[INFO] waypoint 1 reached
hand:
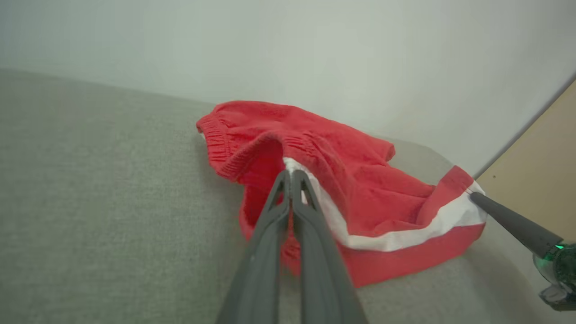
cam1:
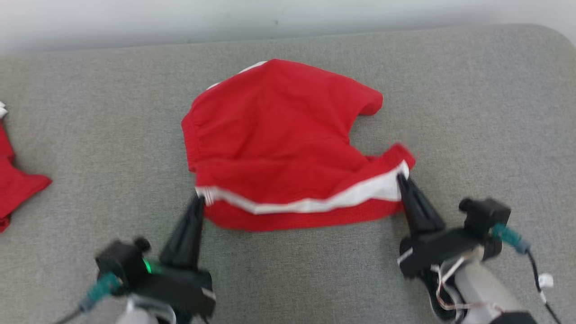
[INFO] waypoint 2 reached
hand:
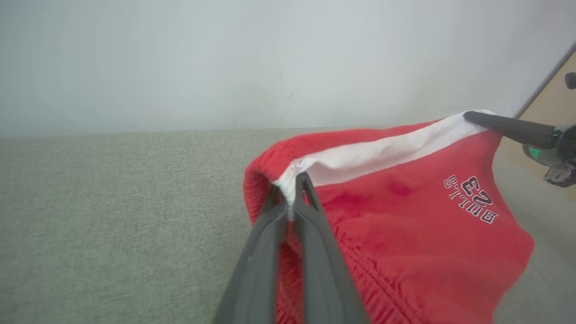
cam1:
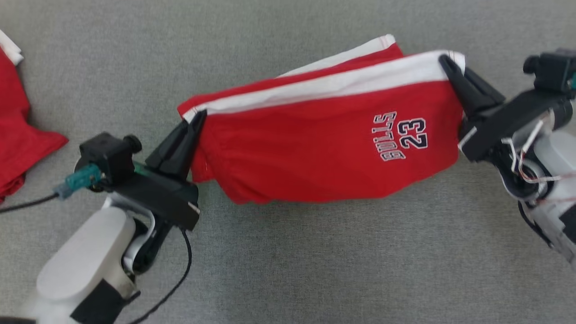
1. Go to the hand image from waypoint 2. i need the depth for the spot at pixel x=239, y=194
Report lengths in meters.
0.213 metres
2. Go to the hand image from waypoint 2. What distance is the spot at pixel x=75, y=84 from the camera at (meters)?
0.322 metres
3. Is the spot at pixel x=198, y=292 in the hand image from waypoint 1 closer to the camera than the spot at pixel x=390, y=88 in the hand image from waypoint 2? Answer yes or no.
yes
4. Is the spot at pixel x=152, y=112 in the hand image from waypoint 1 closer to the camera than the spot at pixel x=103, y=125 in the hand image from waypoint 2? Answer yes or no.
yes
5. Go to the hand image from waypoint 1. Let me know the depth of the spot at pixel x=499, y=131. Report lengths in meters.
1.017 metres
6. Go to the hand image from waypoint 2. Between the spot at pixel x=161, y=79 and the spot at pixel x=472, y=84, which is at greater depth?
the spot at pixel x=472, y=84
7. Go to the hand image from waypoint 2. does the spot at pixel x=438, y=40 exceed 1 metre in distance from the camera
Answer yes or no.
no
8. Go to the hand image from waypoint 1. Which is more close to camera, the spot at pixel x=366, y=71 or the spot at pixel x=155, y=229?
the spot at pixel x=155, y=229
